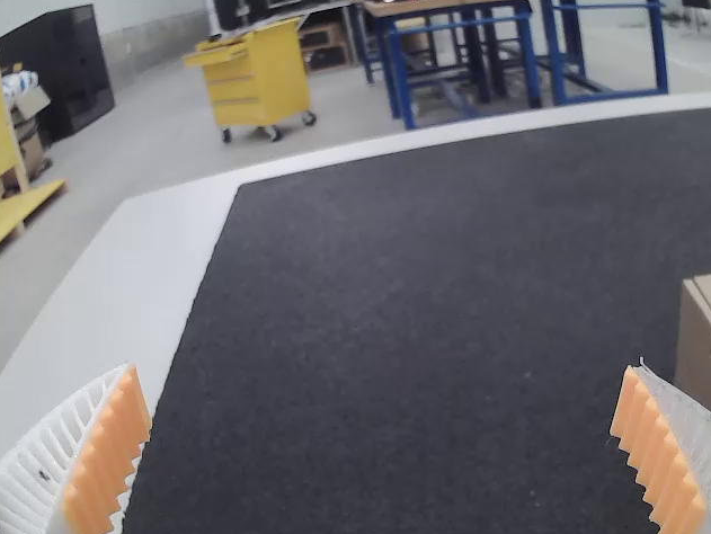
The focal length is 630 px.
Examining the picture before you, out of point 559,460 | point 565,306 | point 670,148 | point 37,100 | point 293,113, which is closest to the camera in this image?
point 559,460

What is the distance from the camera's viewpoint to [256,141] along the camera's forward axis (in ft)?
14.012

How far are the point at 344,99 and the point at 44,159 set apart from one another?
3.077 metres

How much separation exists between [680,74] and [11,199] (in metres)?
5.657

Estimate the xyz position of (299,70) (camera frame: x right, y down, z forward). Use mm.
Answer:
(-413, -1405, 4240)

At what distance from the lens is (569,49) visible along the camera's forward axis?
3957mm

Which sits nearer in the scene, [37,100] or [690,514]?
[690,514]

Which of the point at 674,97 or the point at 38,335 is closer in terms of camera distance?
the point at 38,335

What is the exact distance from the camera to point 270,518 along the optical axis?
1.147ft

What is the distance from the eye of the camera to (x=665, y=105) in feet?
3.245

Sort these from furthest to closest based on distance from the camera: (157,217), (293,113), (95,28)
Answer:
(95,28) → (293,113) → (157,217)

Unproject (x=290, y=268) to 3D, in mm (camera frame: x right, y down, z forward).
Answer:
(-70, 2, 670)

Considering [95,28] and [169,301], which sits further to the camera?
[95,28]

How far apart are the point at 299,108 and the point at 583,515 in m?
4.242

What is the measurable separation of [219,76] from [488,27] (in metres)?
1.904

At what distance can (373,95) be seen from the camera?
16.005 ft

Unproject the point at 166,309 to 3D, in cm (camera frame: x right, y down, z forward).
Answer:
(-20.6, 4.5, 64.7)

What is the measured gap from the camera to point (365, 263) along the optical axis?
642mm

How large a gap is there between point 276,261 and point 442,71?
3.963 metres

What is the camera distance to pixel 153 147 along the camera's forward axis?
16.596 ft

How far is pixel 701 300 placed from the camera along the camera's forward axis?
0.297m

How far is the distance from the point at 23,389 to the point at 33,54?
6621 mm

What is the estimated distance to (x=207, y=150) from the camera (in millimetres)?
4390
